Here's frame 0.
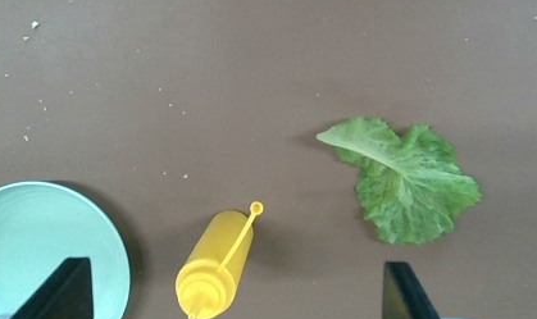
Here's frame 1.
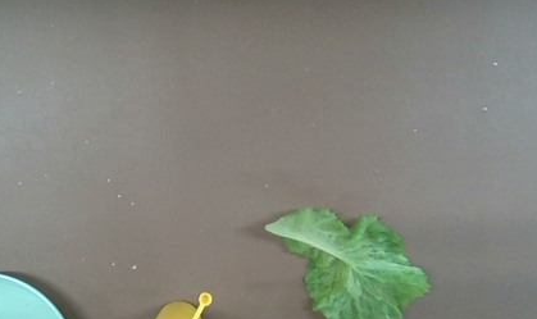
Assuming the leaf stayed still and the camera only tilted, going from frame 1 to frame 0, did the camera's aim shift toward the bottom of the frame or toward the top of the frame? toward the bottom of the frame
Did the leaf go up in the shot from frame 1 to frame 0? yes
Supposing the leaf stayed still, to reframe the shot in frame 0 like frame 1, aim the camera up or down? up
